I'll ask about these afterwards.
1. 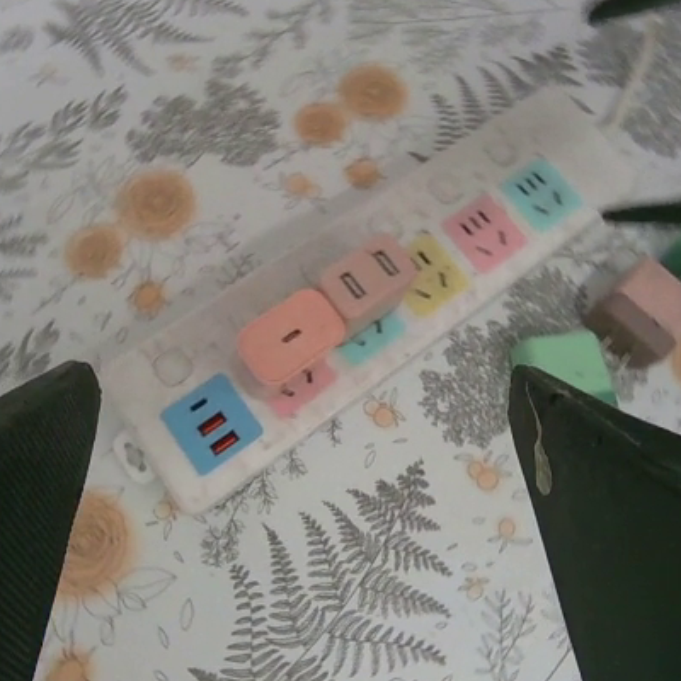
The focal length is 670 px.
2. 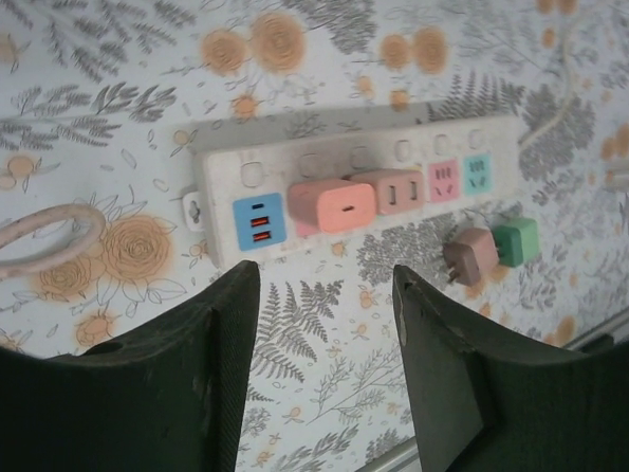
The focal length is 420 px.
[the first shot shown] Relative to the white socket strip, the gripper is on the right.
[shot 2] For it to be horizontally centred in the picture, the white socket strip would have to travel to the left.
